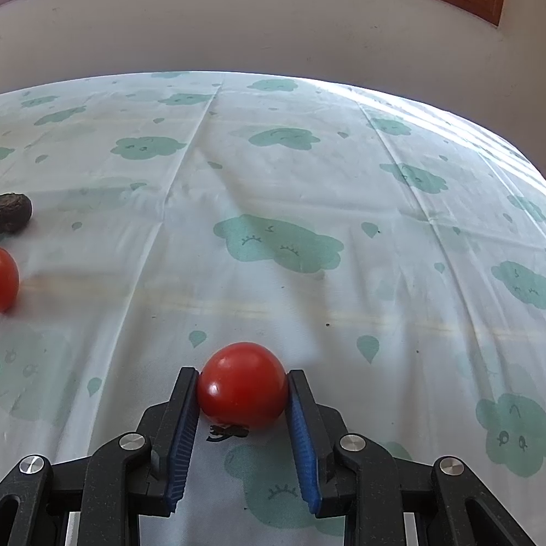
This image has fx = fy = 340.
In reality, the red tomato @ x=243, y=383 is 2.9 cm wide.
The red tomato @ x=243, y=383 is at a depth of 10.2 cm.
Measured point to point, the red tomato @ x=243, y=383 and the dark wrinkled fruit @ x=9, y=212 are 17.9 cm apart.
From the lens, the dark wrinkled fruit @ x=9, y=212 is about 17.2 cm away.
